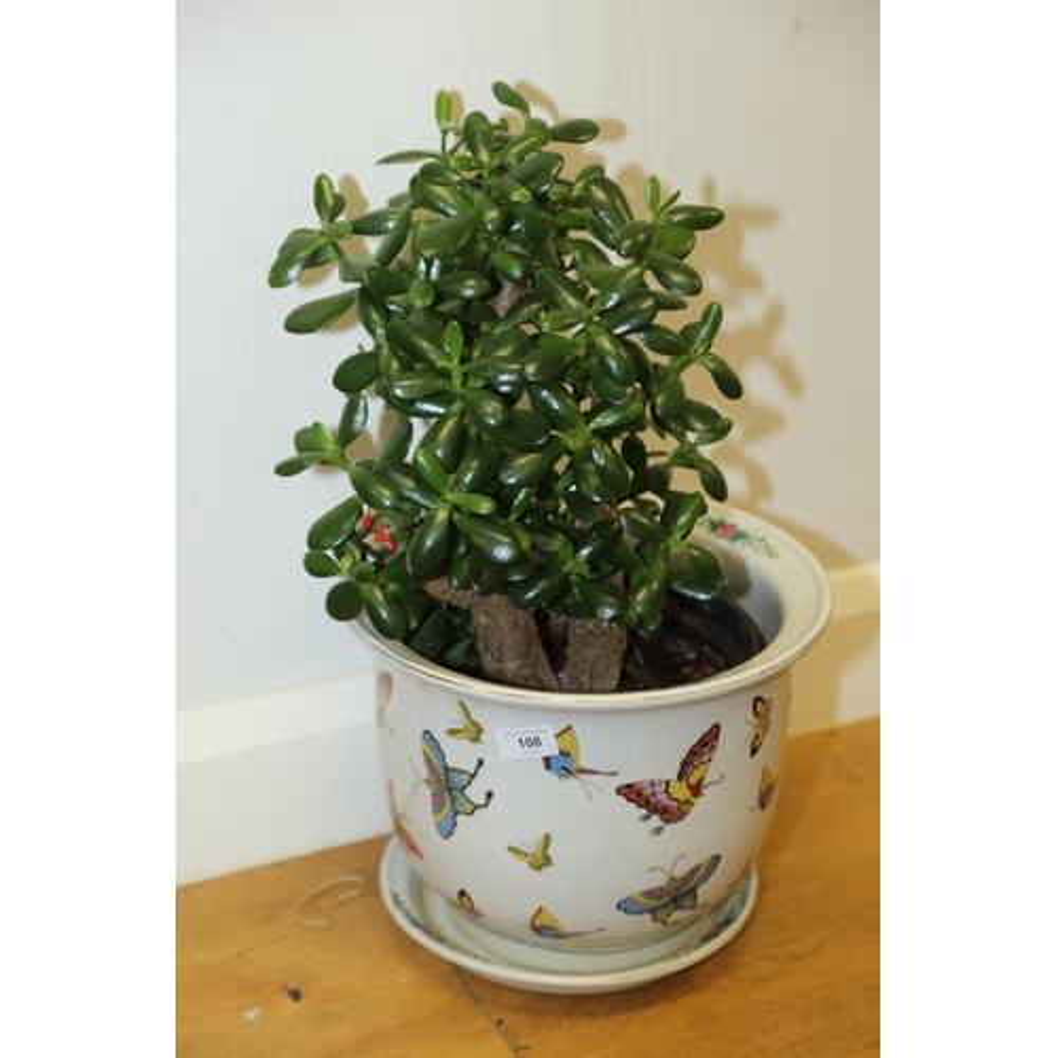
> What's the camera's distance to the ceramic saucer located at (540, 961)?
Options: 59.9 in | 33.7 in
59.9 in
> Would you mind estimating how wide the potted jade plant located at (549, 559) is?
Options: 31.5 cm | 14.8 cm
31.5 cm
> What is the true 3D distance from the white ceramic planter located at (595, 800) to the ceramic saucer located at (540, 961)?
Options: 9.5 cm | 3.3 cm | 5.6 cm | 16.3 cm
16.3 cm
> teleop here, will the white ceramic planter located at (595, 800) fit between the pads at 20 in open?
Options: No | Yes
Yes
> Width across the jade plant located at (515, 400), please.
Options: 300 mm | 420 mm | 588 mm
300 mm
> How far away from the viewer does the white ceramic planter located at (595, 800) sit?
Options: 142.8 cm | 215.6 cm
142.8 cm
